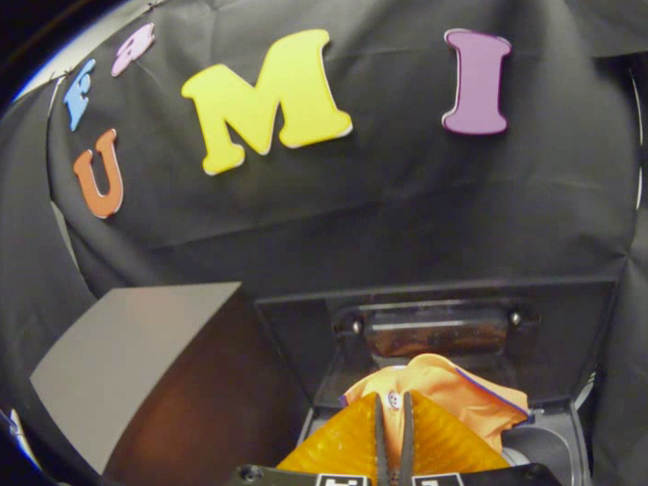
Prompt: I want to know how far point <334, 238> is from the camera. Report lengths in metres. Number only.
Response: 0.640

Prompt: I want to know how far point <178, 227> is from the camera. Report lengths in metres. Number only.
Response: 0.755

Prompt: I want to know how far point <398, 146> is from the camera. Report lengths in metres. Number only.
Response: 0.519

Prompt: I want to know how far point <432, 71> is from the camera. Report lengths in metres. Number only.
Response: 0.428

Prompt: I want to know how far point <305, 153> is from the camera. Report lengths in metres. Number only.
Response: 0.579

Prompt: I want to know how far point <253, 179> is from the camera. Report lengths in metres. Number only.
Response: 0.636

